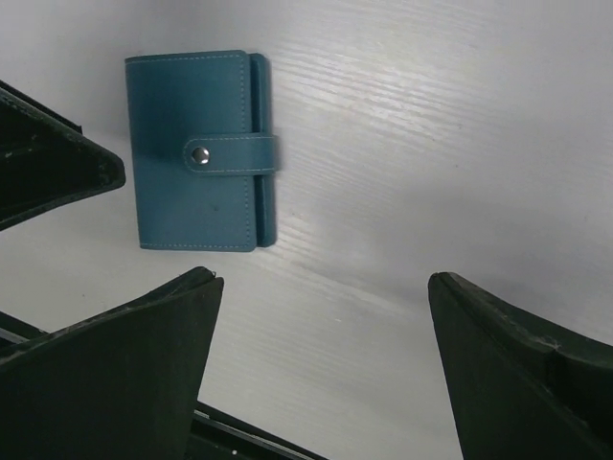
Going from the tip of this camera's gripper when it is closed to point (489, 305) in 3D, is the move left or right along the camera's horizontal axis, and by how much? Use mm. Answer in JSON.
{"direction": "right", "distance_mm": 41}

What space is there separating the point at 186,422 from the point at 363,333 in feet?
0.43

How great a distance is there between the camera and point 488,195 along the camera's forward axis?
0.20 meters

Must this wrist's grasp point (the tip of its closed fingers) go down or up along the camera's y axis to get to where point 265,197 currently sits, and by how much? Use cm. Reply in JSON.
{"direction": "up", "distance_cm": 3.5}

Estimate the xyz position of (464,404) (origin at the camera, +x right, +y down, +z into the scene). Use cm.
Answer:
(4.3, 4.8, 11.1)

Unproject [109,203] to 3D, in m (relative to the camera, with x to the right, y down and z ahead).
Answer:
(-0.121, -0.016, 0.262)

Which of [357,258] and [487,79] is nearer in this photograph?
[487,79]

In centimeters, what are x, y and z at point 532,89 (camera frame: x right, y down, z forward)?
(10.8, -6.7, 19.0)

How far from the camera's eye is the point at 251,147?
8.36 inches

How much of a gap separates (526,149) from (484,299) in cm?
12.0

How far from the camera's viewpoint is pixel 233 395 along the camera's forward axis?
260 mm

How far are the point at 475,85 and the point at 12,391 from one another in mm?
207

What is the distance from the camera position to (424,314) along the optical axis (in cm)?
22.0

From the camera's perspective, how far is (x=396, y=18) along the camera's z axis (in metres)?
0.20

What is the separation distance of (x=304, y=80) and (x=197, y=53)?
56 mm

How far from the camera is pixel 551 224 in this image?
7.73 inches

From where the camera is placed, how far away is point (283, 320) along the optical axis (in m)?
0.24

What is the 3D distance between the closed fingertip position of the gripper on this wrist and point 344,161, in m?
0.09

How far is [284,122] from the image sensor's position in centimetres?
22.4

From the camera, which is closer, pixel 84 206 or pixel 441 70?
pixel 441 70

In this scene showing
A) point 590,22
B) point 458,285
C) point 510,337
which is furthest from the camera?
point 590,22

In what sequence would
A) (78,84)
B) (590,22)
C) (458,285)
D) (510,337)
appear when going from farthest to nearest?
1. (78,84)
2. (590,22)
3. (458,285)
4. (510,337)

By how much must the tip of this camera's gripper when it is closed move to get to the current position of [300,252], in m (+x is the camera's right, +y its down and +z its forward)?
(-0.009, -0.005, 0.084)

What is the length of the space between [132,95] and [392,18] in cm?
14.3

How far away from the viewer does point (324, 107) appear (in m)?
0.22

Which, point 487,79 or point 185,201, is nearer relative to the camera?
point 487,79

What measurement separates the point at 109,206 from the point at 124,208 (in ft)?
0.04
